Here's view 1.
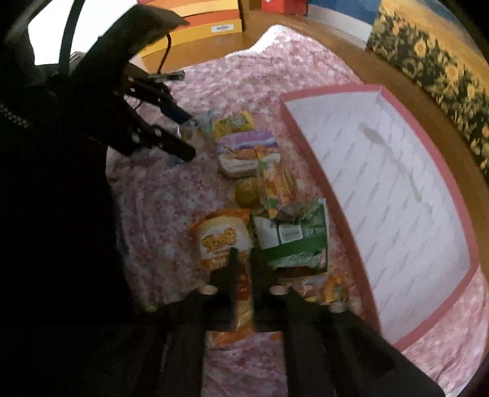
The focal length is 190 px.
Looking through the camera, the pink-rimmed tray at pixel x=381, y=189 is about 0.156 m away.
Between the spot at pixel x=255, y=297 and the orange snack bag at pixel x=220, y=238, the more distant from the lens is the orange snack bag at pixel x=220, y=238.
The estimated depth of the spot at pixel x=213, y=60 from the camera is 0.284 m.
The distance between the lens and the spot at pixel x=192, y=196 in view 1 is 0.170 m.
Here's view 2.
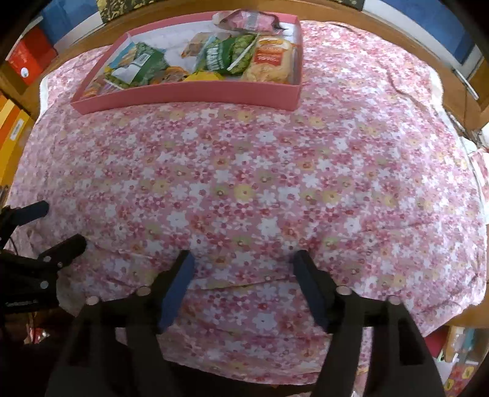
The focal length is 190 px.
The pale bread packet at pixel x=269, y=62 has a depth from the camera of 0.133 m.
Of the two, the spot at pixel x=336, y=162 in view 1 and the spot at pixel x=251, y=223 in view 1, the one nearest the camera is the spot at pixel x=251, y=223 in view 1.
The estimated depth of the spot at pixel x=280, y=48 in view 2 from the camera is 0.135 m.
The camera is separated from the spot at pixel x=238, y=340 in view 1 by 0.115 m.
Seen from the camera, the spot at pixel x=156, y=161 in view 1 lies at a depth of 0.190 m.
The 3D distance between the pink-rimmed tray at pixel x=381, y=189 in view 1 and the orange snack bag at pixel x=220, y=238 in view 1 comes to 0.165 m.
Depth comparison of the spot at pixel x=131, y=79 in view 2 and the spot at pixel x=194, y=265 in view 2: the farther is the spot at pixel x=131, y=79 in view 2.
